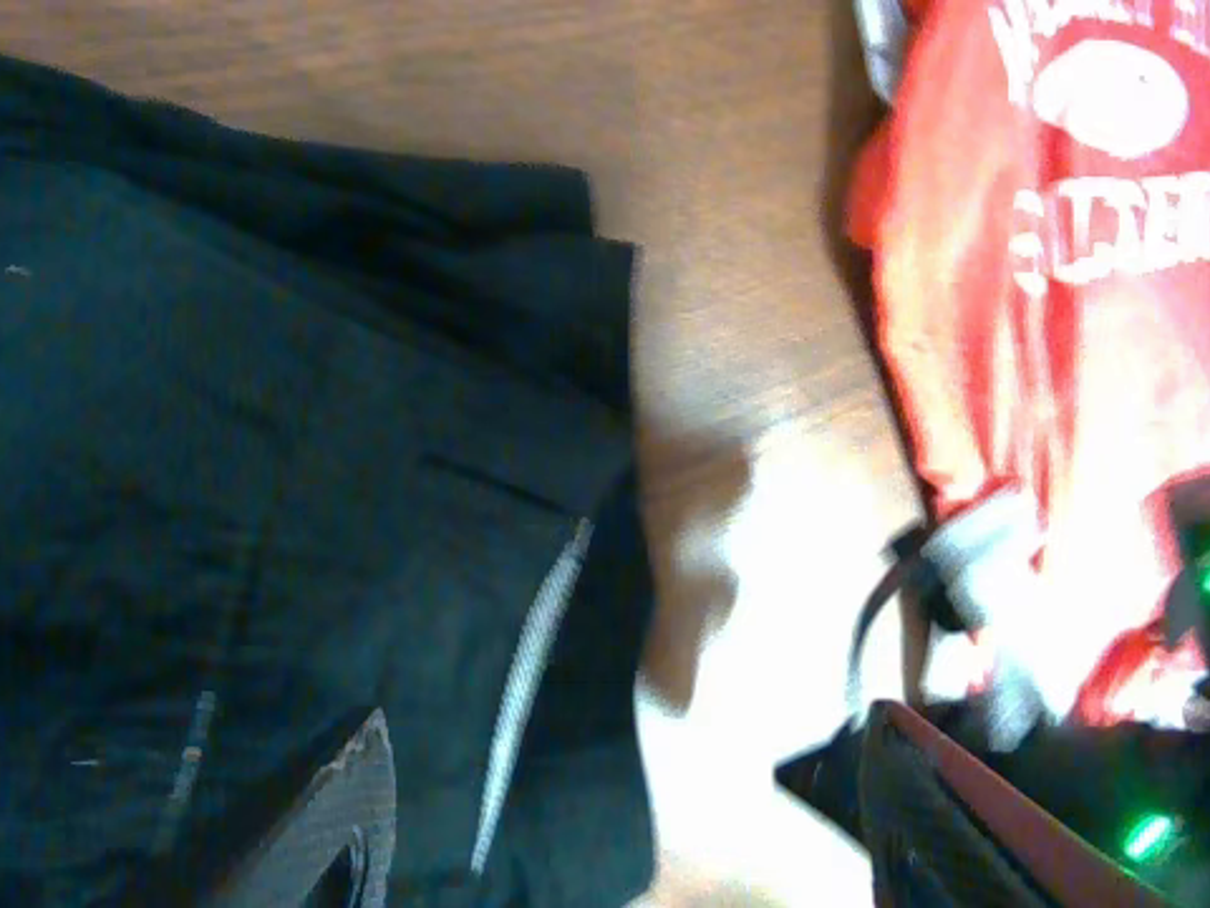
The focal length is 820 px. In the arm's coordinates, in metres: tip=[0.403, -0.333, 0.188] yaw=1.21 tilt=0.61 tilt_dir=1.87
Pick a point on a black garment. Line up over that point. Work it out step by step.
Black garment: pixel (230, 377)
Spot straight below the gripper: (340, 505)
Error right in the picture ≈ -0.031 m
Error up in the picture ≈ 0.041 m
Picture right, in the arm's axes = (cos(yaw), sin(yaw)) = (cos(1.21), sin(1.21)) = (0.353, 0.936)
Picture up, in the arm's axes = (-sin(yaw), cos(yaw)) = (-0.936, 0.353)
Move = error right · picture right + error up · picture up = -0.031 · (0.353, 0.936) + 0.041 · (-0.936, 0.353) = (-0.049, -0.015) m
Target = tip + move = (0.403, -0.333) + (-0.049, -0.015) = (0.354, -0.348) m
Distance to move = √((-0.049)² + (-0.015)²) = 0.051 m
Lined up already (within 0.02 m)? 0.051 ≥ 0.02, so no
